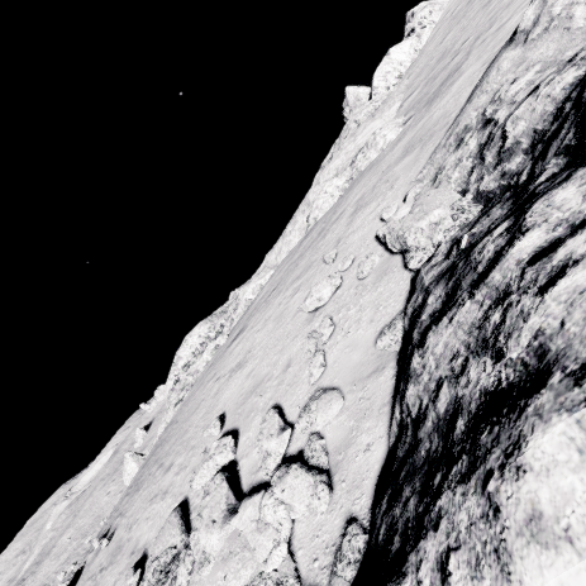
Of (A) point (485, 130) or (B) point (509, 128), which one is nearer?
(B) point (509, 128)

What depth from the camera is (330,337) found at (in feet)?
28.7

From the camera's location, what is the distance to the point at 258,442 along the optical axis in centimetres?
762

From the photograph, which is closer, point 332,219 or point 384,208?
point 384,208

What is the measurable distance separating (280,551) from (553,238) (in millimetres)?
5075

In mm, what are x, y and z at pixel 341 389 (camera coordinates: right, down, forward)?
(813, 1632, 7397)

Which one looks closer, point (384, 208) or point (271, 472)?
point (271, 472)

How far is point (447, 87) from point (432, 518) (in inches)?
535

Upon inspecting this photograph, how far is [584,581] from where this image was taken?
2226 millimetres

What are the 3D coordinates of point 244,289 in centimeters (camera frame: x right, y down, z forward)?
(-251, -28, 2069)

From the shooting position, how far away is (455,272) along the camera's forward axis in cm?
544

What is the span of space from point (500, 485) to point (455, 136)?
8.43m

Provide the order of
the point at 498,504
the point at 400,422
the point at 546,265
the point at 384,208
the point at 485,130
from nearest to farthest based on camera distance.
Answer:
the point at 498,504, the point at 546,265, the point at 400,422, the point at 485,130, the point at 384,208

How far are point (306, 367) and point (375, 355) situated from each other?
1899 millimetres

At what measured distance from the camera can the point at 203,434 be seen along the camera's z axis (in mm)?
11201

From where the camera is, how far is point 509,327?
3573 mm

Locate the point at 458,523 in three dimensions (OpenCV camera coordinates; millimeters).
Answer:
(1146, 1587, 3140)

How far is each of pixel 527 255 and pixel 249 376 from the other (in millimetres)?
8301

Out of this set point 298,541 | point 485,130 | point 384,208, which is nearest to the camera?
point 298,541

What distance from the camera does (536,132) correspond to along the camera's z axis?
6007 millimetres

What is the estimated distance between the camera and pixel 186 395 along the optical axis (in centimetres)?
1850

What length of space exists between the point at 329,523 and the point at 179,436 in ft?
27.7

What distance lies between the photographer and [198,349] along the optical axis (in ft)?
69.1
